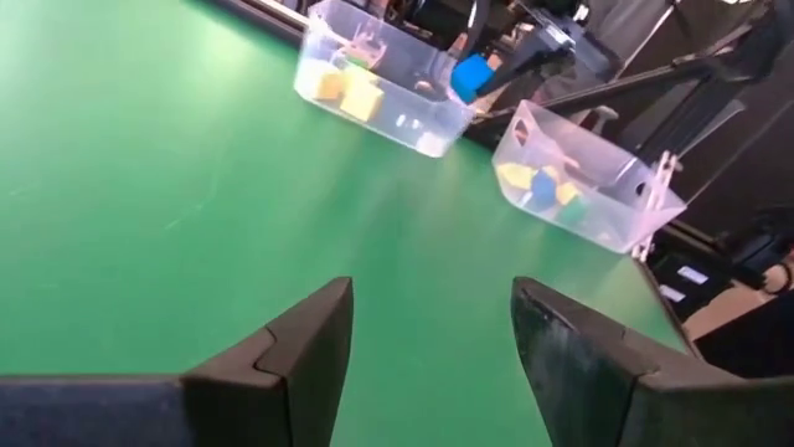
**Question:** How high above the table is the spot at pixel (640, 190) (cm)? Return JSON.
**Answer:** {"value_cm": 5.7}

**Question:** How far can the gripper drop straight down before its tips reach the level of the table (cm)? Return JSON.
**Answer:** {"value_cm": 10.3}

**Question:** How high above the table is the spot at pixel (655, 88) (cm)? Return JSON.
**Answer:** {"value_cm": 16.3}

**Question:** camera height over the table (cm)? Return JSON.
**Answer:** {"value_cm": 17.2}

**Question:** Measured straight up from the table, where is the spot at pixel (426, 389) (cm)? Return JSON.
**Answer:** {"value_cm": 0.0}

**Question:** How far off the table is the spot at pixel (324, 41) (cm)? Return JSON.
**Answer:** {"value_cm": 6.3}

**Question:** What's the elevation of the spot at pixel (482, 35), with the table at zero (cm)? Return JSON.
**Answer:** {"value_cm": 13.3}

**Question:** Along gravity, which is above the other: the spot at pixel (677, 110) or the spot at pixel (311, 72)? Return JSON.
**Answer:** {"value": "spot at pixel (677, 110)"}

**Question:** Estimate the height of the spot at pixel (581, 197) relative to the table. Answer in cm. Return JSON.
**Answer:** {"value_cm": 4.3}

